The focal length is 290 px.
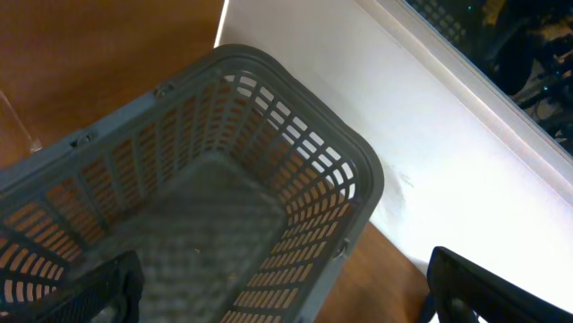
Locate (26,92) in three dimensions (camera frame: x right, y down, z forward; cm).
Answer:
(-36.1, -9.6, 39.7)

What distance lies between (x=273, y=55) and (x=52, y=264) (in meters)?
0.511

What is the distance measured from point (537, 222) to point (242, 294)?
518 mm

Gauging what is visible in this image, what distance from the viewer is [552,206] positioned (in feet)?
1.497

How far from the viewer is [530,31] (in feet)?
6.160

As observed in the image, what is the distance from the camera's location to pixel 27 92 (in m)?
0.398

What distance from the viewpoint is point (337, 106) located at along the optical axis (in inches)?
23.43

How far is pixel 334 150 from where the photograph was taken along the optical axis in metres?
0.445

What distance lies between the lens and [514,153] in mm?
441

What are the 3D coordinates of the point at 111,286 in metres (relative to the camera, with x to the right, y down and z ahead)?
(-0.048, 0.033, 0.078)

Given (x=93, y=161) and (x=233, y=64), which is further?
(x=233, y=64)

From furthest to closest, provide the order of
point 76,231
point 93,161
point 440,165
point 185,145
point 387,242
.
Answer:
point 387,242, point 440,165, point 185,145, point 76,231, point 93,161

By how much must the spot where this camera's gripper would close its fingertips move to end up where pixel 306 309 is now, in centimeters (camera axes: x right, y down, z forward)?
(2.0, 11.7, 20.2)

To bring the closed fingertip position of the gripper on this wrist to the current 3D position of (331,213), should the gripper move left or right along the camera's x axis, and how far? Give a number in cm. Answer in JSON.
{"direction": "right", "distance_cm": 6.7}

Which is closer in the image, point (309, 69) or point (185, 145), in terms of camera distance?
point (185, 145)

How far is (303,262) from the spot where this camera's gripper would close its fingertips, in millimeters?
290

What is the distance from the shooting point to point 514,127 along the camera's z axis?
0.422 meters

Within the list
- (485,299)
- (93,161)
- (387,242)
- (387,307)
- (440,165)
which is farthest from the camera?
(387,242)

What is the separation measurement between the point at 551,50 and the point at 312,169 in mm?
2271

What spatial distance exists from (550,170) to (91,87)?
725mm

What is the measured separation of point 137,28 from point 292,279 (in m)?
0.453

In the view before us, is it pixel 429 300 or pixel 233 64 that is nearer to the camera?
pixel 233 64

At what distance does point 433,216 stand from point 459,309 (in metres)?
0.600

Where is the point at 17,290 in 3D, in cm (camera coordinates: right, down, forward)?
(-30.8, 14.6, 32.9)

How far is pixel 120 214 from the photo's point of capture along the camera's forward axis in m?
0.454

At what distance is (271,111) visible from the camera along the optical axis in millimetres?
469

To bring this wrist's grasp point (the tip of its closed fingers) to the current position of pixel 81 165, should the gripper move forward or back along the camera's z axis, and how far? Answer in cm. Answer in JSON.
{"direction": "forward", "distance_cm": 19.5}
